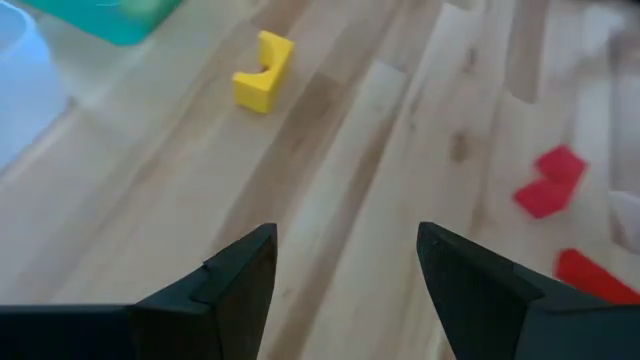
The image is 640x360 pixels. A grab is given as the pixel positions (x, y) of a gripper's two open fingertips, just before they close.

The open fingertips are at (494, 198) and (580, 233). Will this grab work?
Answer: No

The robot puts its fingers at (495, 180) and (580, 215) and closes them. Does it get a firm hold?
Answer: Yes

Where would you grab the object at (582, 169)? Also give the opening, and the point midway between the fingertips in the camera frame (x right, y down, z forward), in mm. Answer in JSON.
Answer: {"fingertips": [[541, 148], [556, 226]], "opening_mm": 79, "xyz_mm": [205, 2, 291]}

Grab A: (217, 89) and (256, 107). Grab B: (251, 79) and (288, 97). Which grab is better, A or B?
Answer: B

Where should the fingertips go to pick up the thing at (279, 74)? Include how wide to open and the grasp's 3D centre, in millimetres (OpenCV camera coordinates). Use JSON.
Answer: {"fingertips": [[211, 79], [300, 107]], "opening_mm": 76, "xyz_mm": [-55, -74, 270]}

